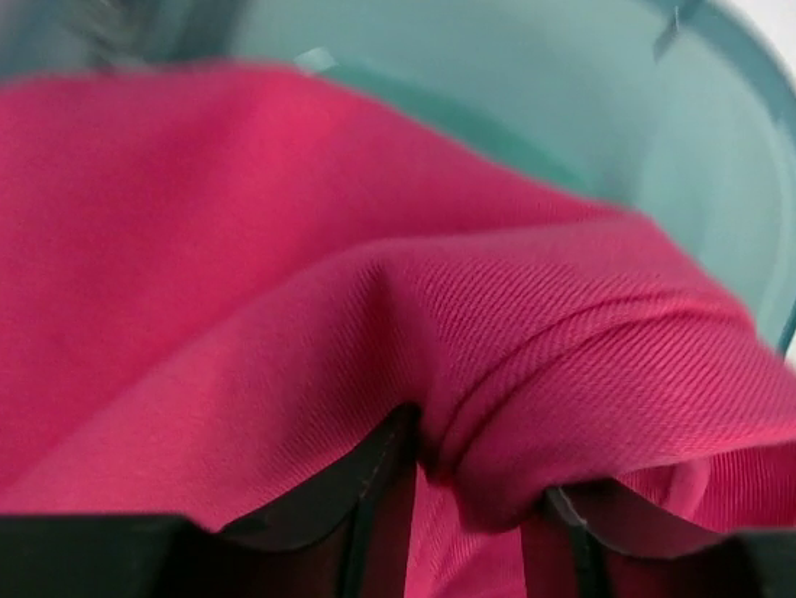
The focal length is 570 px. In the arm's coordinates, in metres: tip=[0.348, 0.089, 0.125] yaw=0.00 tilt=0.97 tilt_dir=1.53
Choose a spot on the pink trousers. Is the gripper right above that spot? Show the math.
Pink trousers: pixel (569, 377)
Where the gripper would land: (463, 420)
Offset right in the picture: about 0.019 m
Offset up in the picture: about 0.009 m
Picture right, in the arm's axes = (cos(yaw), sin(yaw)) = (cos(0.00), sin(0.00)) = (1.000, 0.000)
Picture up, in the arm's axes = (-sin(yaw), cos(yaw)) = (0.000, 1.000)
Move = offset right * picture right + offset up * picture up = 0.019 * (1.000, 0.000) + 0.009 * (0.000, 1.000) = (0.019, 0.009) m
New position = tip + move = (0.348, 0.089) + (0.019, 0.009) = (0.367, 0.098) m
Distance to move = sqrt(0.019^2 + 0.009^2) = 0.021 m
Lined up (within 0.02 m)? 0.021 >= 0.02, so no
